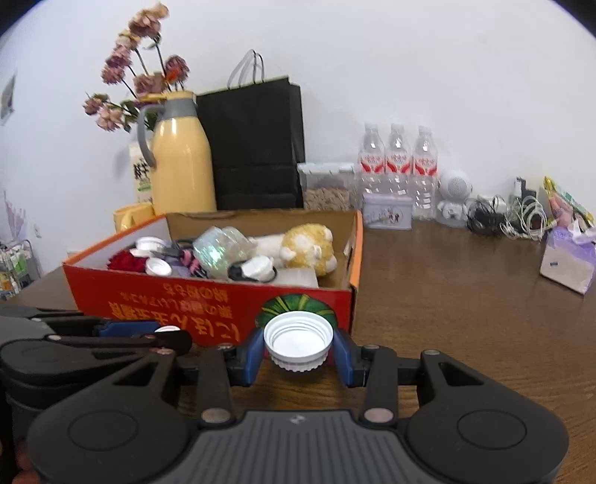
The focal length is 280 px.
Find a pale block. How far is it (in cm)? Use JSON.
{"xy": [298, 277], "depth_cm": 25.0}
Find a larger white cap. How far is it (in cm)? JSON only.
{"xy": [298, 345], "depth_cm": 14.2}
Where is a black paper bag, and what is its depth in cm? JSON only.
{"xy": [257, 145], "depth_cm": 56.6}
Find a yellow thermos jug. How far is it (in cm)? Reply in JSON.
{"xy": [180, 164], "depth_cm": 48.3}
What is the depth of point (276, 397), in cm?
18.0
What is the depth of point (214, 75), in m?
0.60
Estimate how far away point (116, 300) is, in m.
0.23
